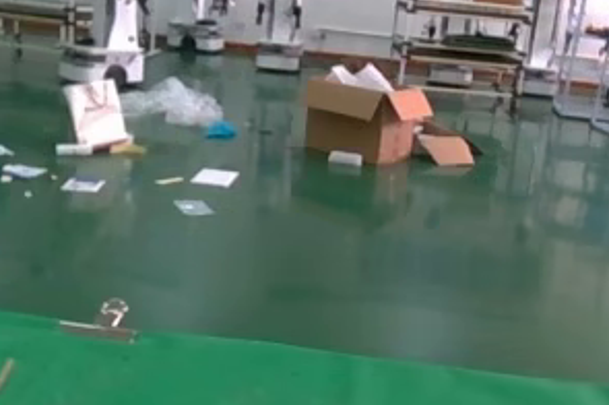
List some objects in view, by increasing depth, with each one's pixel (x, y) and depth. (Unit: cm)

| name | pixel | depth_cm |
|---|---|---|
| brown cardboard piece | [380, 127] | 414.3 |
| brown cardboard piece | [446, 147] | 456.1 |
| clear plastic bag | [180, 104] | 483.7 |

